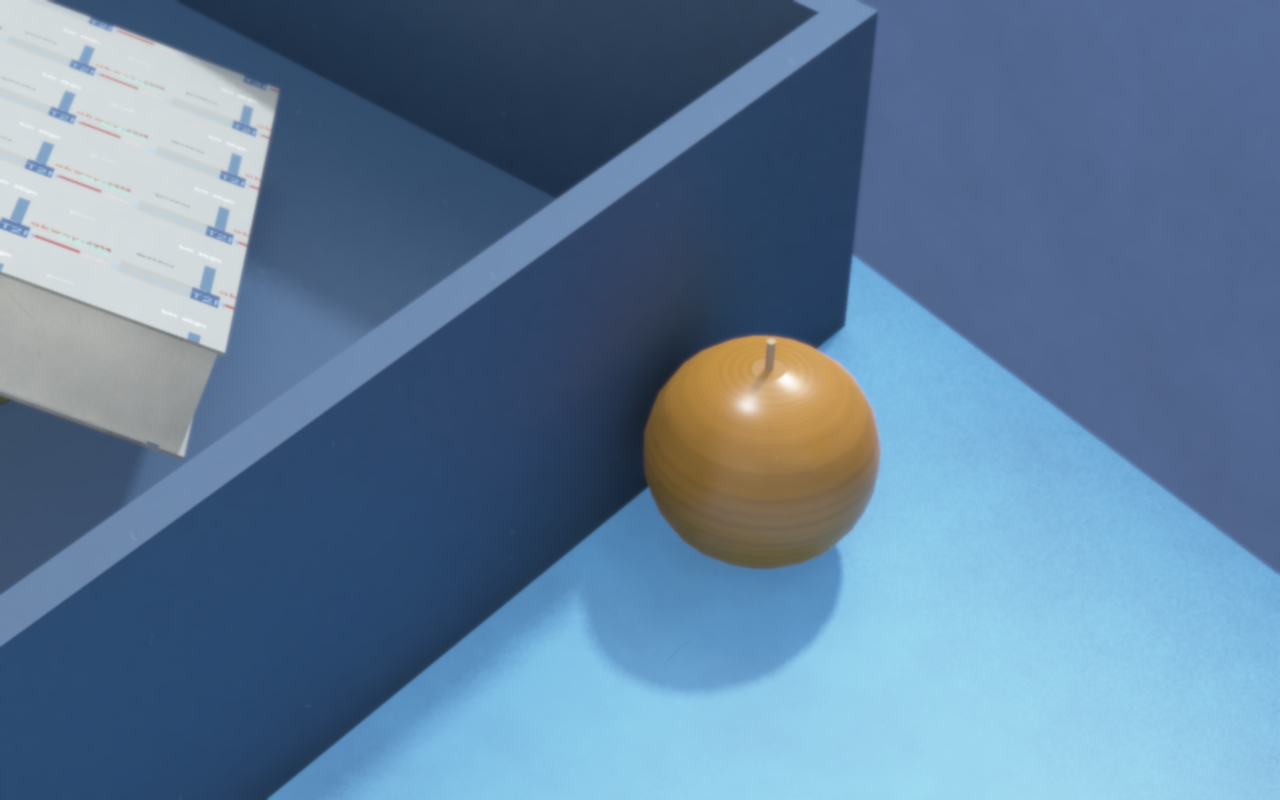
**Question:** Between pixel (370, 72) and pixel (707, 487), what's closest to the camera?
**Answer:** Pixel (707, 487)

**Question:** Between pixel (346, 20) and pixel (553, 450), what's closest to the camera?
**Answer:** Pixel (553, 450)

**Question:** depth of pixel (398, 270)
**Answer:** Roughly 40.7 inches

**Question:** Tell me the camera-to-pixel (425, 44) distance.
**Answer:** Roughly 42.0 inches

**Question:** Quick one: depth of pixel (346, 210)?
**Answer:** Roughly 41.6 inches

